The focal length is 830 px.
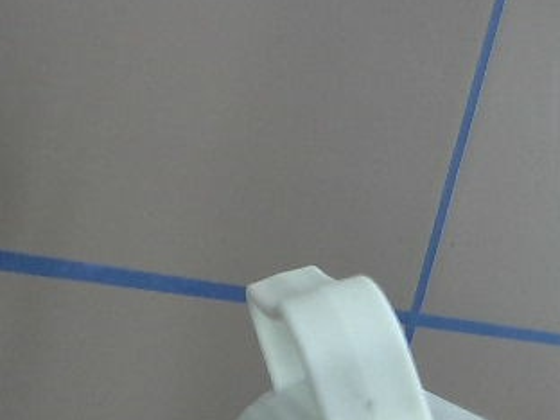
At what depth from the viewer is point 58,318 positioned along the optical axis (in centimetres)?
41.0

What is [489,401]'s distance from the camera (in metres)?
0.69

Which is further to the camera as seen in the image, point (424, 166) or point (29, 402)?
point (424, 166)

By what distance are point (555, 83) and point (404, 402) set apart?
547 mm

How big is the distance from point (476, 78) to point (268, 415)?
45.1cm

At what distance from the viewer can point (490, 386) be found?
2.248 ft

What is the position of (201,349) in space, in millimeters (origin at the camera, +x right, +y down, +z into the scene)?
(-45, 79, 476)

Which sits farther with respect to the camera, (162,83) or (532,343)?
(532,343)

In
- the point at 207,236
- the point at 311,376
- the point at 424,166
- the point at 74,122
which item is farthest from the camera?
the point at 424,166

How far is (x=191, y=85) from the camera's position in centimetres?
43.7

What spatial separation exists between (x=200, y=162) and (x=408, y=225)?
0.18 m

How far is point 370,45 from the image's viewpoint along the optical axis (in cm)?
52.1

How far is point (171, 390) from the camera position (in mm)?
468

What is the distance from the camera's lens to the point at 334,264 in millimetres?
538

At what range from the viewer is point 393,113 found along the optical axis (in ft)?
1.80

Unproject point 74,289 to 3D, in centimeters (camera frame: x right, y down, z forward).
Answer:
(-10.3, 4.0, 41.2)

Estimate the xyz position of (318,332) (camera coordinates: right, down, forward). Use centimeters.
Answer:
(0.7, 2.4, 16.6)

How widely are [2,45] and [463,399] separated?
17.86 inches

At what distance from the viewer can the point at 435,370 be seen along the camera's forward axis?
631 mm

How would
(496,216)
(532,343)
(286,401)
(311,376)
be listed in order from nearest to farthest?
(311,376)
(286,401)
(496,216)
(532,343)

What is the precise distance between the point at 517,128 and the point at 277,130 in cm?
23.6

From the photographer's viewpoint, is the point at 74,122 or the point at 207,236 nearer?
the point at 74,122

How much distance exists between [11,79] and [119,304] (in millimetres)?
132
